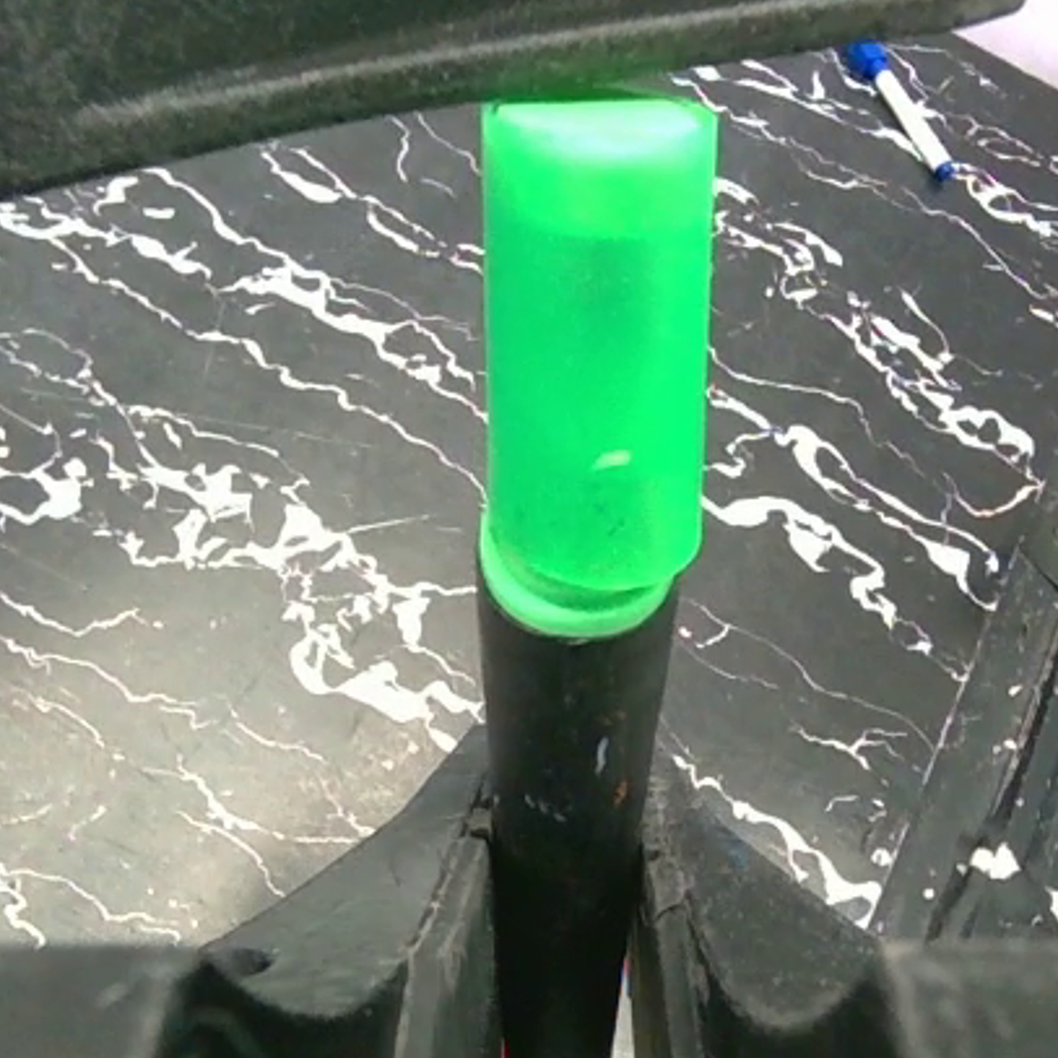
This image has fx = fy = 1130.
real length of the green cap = 37 millimeters.
